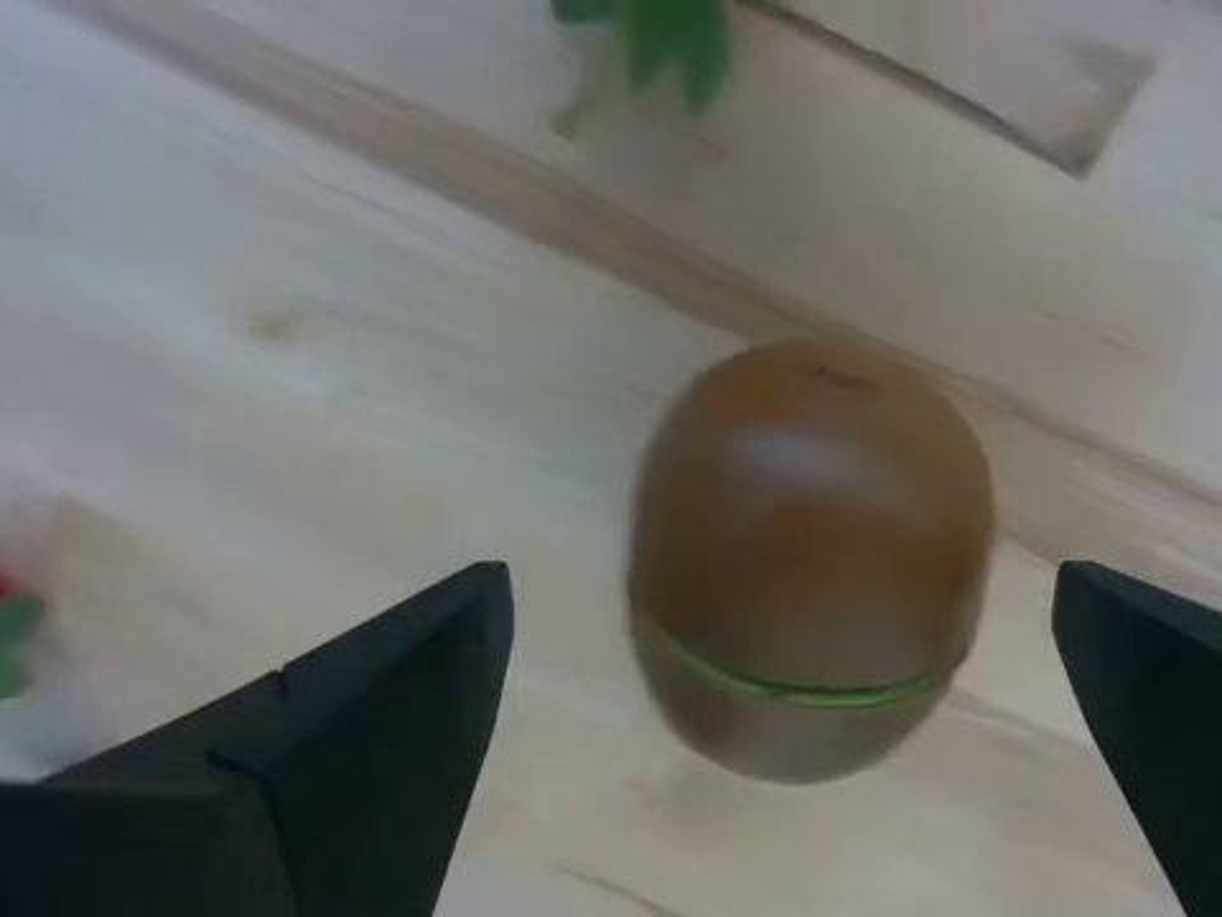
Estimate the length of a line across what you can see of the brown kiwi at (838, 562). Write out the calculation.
Actual size ≈ 4.9 cm
Endpoints: (632, 542), (987, 578)
Apparent size = √((987 - 632)² + (578 - 542)²) = 357 px
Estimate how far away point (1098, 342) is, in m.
0.128
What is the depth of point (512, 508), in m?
0.151
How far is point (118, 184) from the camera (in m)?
0.133
